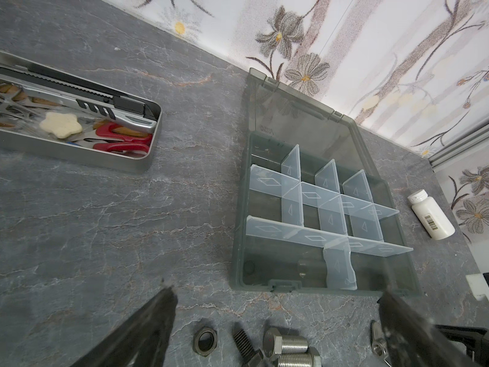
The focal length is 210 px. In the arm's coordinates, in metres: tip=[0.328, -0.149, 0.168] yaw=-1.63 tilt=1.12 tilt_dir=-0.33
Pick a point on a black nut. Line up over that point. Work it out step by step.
Black nut: at (204, 342)
Where the gripper would land: (199, 312)
Offset right in the picture ≈ 0.007 m
Offset up in the picture ≈ -0.024 m
Picture right, in the arm's axes = (cos(yaw), sin(yaw)) = (cos(-1.63), sin(-1.63)) = (-0.059, -0.998)
Picture up, in the arm's axes = (-sin(yaw), cos(yaw)) = (0.998, -0.059)
Move = offset right * picture right + offset up * picture up = 0.007 * (-0.059, -0.998) + (-0.024) * (0.998, -0.059) = (-0.024, -0.006) m
New position = tip + move = (0.328, -0.149) + (-0.024, -0.006) = (0.304, -0.155) m
Distance to move = sqrt((-0.024)^2 + (-0.006)^2) = 0.025 m
Lined up before the move (within 0.02 m)? 0.025 >= 0.02, so no
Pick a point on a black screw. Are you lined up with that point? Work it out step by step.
Black screw: at (245, 344)
Where the gripper would land: (199, 312)
Offset right in the picture ≈ 0.047 m
Offset up in the picture ≈ -0.026 m
Picture right, in the arm's axes = (cos(yaw), sin(yaw)) = (cos(-1.63), sin(-1.63)) = (-0.059, -0.998)
Picture up, in the arm's axes = (-sin(yaw), cos(yaw)) = (0.998, -0.059)
Move = offset right * picture right + offset up * picture up = 0.047 * (-0.059, -0.998) + (-0.026) * (0.998, -0.059) = (-0.029, -0.045) m
New position = tip + move = (0.328, -0.149) + (-0.029, -0.045) = (0.299, -0.194) m
Distance to move = sqrt((-0.029)^2 + (-0.045)^2) = 0.054 m
Lined up (within 0.02 m)? 0.054 >= 0.02, so no
